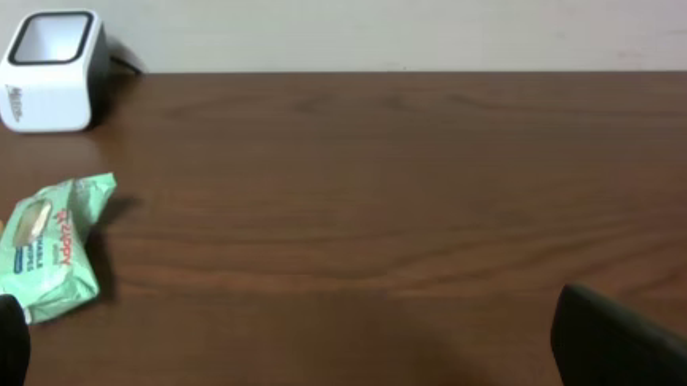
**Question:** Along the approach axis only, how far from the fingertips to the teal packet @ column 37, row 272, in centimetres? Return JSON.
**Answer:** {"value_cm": 16.2}

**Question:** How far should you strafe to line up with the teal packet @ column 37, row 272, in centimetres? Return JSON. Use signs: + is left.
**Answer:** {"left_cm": 13.9}

